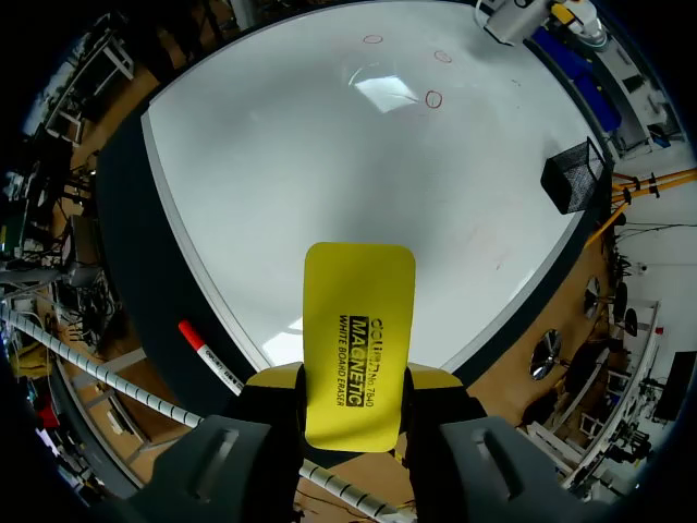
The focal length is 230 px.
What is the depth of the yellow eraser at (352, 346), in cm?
9.7
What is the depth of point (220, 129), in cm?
20.5
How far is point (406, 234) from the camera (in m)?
0.221
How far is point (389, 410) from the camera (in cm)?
8.7
